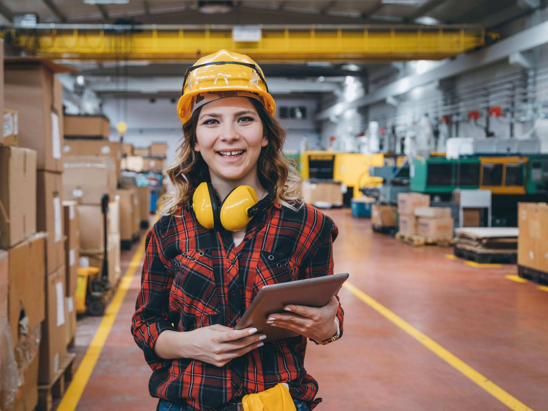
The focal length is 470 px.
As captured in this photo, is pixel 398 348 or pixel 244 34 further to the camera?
pixel 244 34

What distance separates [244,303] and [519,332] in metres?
4.00

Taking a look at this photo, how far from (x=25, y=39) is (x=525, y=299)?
486 inches

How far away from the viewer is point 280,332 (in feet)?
4.03

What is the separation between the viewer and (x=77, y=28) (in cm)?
1193

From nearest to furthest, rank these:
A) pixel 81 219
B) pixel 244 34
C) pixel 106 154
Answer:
pixel 81 219 < pixel 106 154 < pixel 244 34

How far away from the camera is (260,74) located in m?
1.31

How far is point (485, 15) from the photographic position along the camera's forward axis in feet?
46.1

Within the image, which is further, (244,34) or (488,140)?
(244,34)

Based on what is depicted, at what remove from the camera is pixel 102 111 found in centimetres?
2864

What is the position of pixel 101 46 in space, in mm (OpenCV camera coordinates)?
(-4482, -4132, 12169)

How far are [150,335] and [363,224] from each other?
1207 centimetres

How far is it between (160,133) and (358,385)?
2766cm

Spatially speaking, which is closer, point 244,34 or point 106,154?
point 106,154

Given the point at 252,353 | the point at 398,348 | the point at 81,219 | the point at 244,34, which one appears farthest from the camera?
the point at 244,34

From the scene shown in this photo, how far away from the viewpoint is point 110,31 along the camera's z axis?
39.5ft

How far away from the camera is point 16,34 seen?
38.8 ft

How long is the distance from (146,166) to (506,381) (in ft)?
47.7

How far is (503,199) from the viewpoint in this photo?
10259 mm

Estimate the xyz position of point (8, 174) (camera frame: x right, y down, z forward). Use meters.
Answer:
(-1.24, -0.14, 2.19)

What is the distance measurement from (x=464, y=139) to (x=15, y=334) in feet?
32.9

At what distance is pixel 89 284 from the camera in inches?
192

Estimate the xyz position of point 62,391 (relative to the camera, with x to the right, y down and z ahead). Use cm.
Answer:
(-136, 120, 302)
